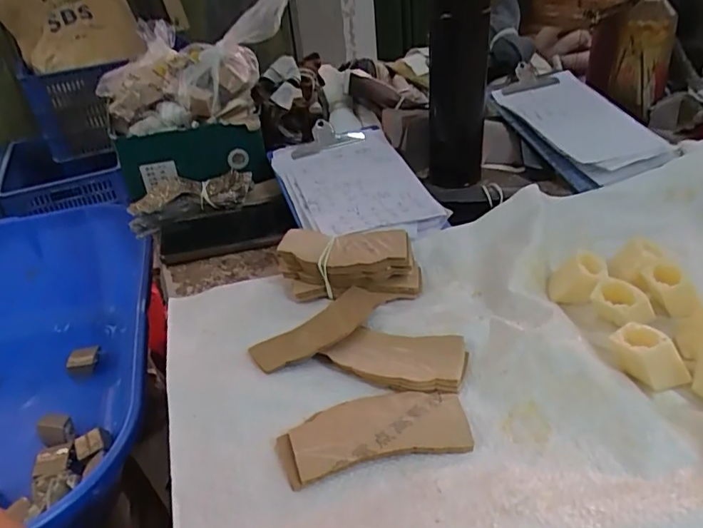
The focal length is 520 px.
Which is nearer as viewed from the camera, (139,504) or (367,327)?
(367,327)

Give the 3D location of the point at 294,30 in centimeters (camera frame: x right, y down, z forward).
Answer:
(-20.3, -82.6, 185.6)

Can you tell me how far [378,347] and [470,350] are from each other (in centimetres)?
7.0

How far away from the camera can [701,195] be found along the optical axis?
0.578 metres

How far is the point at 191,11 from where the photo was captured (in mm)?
1891

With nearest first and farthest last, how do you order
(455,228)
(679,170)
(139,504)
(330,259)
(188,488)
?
(188,488) → (330,259) → (455,228) → (679,170) → (139,504)

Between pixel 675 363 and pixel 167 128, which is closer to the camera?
pixel 675 363

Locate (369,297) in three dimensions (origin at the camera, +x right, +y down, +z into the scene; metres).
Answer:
(0.015, 0.029, 0.443)

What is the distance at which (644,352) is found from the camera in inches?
13.63

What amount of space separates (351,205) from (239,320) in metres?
0.179

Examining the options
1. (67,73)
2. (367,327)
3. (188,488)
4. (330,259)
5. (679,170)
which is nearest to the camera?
(188,488)

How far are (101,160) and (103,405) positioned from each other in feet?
4.146

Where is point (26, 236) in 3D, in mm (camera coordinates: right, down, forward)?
(-523, -44, 844)

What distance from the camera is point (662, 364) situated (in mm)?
347

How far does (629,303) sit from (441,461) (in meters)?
0.192

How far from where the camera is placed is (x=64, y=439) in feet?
2.140

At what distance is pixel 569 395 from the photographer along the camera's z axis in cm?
34.2

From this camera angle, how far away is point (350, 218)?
54.0cm

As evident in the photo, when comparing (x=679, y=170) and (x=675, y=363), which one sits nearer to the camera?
(x=675, y=363)

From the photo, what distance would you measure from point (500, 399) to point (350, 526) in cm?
13.4

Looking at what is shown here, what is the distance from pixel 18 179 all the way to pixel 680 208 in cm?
205.9

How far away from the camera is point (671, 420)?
1.082 ft

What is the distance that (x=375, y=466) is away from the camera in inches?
12.77
